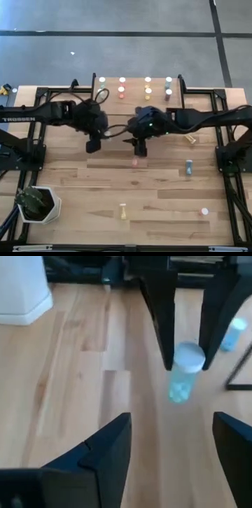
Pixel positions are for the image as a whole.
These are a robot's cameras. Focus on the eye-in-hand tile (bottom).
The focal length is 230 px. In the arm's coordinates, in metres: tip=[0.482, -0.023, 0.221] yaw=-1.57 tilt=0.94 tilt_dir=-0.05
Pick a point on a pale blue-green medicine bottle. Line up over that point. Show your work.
Pale blue-green medicine bottle: pixel (181, 381)
Where the gripper would land: (150, 489)
Offset right in the picture ≈ 0.017 m
Offset up in the picture ≈ 0.063 m
Picture right, in the arm's axes = (cos(yaw), sin(yaw)) = (cos(-1.57), sin(-1.57)) = (0.001, -1.000)
Picture up, in the arm's axes = (-sin(yaw), cos(yaw)) = (1.000, 0.001)
Move = offset right · picture right + offset up · picture up = 0.017 · (0.001, -1.000) + 0.063 · (1.000, 0.001) = (0.063, -0.017) m
New position = tip + move = (0.482, -0.023) + (0.063, -0.017) = (0.545, -0.040) m
Length of the move = √(0.063² + (-0.017)²) = 0.065 m
Lined up before the move (within 0.02 m)? 0.065 ≥ 0.02, so no
